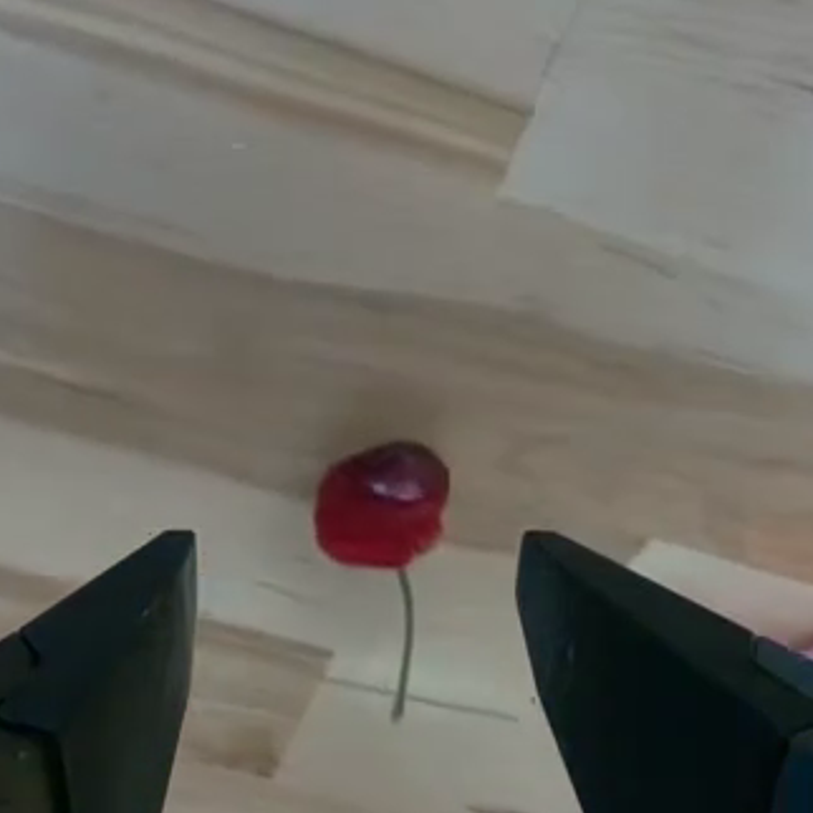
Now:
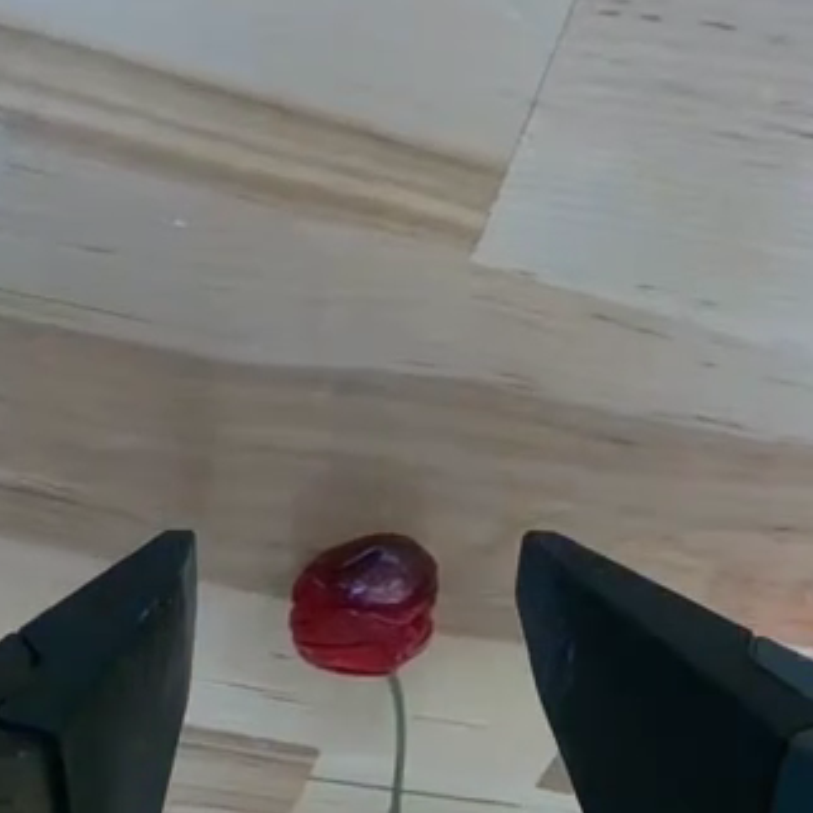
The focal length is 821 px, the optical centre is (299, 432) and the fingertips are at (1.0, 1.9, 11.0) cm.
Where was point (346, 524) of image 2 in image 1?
[368, 431]
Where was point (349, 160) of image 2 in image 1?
[391, 95]
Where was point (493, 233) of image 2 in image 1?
[518, 169]
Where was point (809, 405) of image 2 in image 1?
[806, 346]
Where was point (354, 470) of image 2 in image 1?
[378, 383]
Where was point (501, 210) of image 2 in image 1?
[525, 148]
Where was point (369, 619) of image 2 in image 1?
[386, 519]
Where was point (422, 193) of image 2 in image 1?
[455, 128]
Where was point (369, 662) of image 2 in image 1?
[384, 562]
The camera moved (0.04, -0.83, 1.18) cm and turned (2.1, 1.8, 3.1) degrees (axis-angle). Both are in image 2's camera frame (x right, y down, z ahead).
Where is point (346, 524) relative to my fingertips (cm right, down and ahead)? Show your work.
Same point in image 1: (368, 431)
Lens distortion: small
Without the rotation = (368, 431) rotated by (-2.1, -1.8, -3.1) degrees = (343, 458)
Shift in y = 458 − 524 = -66 px
Pixels from centre = 458 − 432 = 26 px
Depth = (focal length × move down − pixels from centre × move ahead) / shift = (821 × (-0.83) − 26 × 1.18) / (-66) = (-681.43 − 30.68) / (-66) = -712.11 / (-66) = 10.8 cm
Right of the camera = (x − centre x) × depth / focal length = (346 − 299) × 10.8 / 821 = 0.6 cm
Down from the camera = (y − centre y) × depth / focal length = (524 − 432) × 10.8 / 821 = 1.2 cm
From the fingertips = (right, down, depth) − fingertips = (0.6, 1.2, 10.8) − (1.0, 1.9, 11.0) = (-0.4, -0.7, -0.2) cm
Between the fingers? yes
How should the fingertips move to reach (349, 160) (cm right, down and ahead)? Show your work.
Same point in image 1: (391, 95)
Lens distortion: small
Without the rotation = (391, 95) rotated by (-2.1, -1.8, -3.1) degrees = (347, 127)
Shift in y = 127 − 160 = -33 px
Pixels from centre = 127 − 432 = -305 px
Depth = (focal length × move down − pixels from centre × move ahead) / shift = (821 × (-0.83) − (-305) × 1.18) / (-33) = (-681.43 − (-359.9)) / (-33) = -321.53 / (-33) = 9.7 cm
Right of the camera = (x − centre x) × depth / focal length = (349 − 299) × 9.7 / 821 = 0.6 cm
Down from the camera = (y − centre y) × depth / focal length = (160 − 432) × 9.7 / 821 = -3.2 cm
From the fingertips = (right, down, depth) − fingertips = (0.6, -3.2, 9.7) − (1.0, 1.9, 11.0) = (-0.4, -5.1, -1.3) cm
Between the fingers? no
